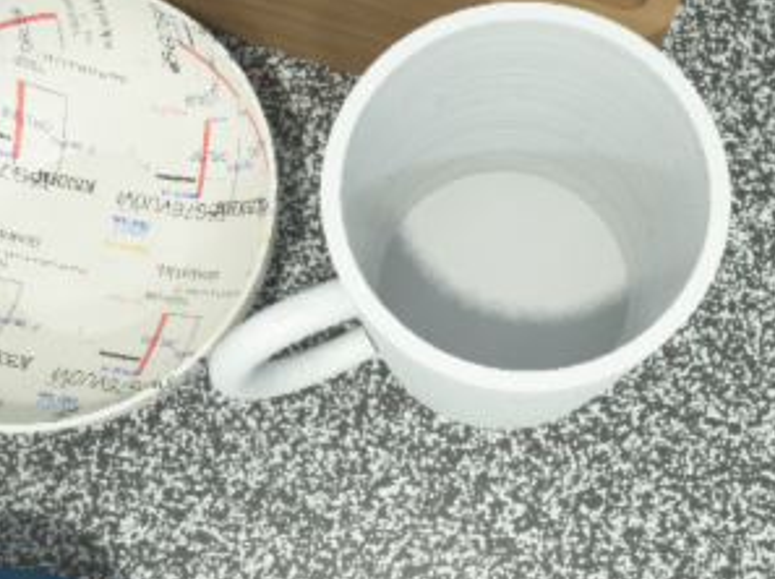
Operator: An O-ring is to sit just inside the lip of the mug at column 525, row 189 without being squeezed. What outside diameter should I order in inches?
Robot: 3.2
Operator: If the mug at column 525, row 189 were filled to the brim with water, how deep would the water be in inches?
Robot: 3.4
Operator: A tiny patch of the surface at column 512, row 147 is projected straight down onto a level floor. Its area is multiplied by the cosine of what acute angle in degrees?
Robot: 88
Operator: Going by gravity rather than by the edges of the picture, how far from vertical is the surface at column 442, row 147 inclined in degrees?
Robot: 2
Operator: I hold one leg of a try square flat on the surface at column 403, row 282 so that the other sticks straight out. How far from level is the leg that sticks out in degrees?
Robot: 90
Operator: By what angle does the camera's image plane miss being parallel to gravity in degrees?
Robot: 74
